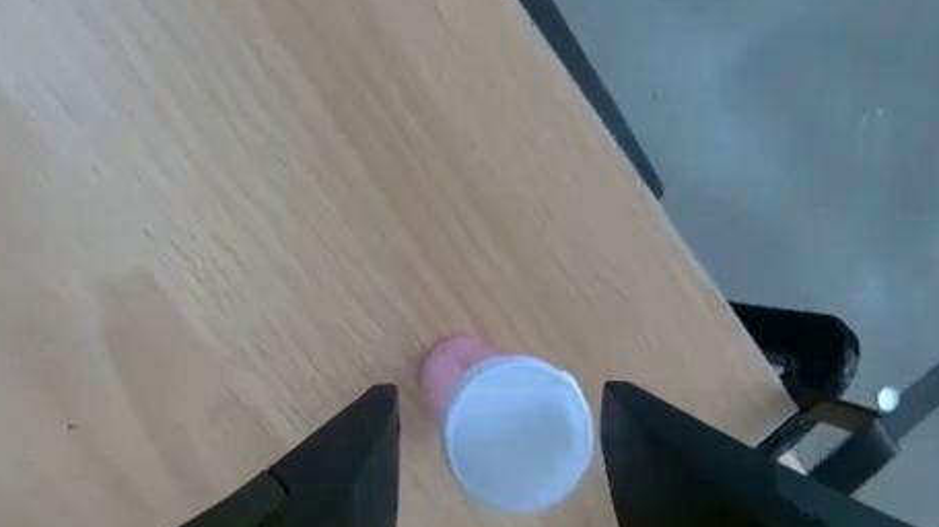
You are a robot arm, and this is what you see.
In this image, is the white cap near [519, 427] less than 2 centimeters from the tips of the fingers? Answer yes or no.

Yes

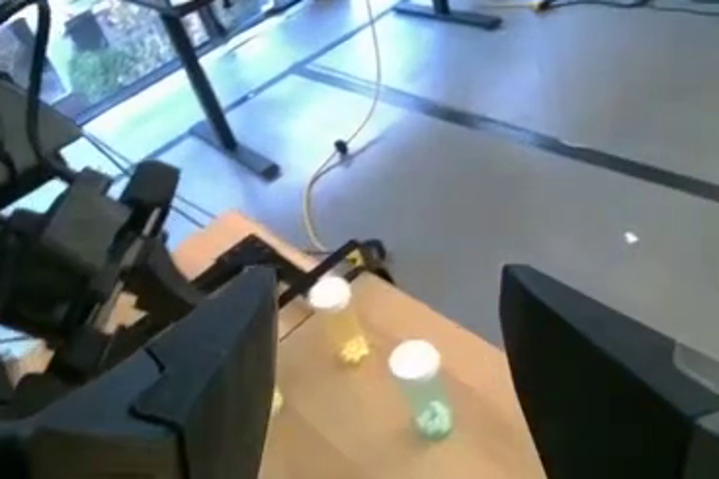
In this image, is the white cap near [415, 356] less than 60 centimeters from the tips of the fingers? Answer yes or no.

Yes

